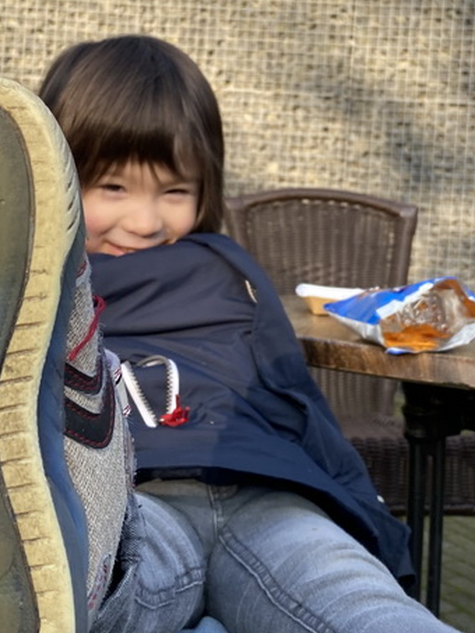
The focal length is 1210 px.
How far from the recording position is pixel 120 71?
2134 mm

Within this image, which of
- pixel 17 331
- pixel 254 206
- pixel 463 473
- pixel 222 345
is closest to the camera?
pixel 17 331

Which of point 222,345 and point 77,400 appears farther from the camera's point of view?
point 222,345

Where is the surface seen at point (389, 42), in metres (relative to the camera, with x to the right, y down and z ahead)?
(0.75, -1.36, 5.88)

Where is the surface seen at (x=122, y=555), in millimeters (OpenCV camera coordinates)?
(-121, 251, 1316)

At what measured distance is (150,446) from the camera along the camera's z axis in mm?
1656

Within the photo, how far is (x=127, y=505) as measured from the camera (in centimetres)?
135

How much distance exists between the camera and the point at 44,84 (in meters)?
2.29

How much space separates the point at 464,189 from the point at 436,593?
3309 millimetres

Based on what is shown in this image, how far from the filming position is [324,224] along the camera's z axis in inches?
143

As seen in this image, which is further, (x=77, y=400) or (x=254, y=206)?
(x=254, y=206)

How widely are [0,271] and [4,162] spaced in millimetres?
98

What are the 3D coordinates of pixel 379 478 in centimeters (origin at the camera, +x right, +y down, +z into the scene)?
(35, 40, 302)

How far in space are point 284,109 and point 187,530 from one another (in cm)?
463

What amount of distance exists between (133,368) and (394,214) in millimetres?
1937

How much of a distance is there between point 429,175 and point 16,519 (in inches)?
201

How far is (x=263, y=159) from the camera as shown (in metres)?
6.06

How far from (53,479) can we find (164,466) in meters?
0.57

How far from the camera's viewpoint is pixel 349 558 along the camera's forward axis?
1467mm

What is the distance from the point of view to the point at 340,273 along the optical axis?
11.9ft

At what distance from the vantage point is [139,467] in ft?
5.34

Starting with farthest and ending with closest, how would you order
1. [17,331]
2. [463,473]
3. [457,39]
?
[457,39]
[463,473]
[17,331]

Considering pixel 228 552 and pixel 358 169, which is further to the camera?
pixel 358 169
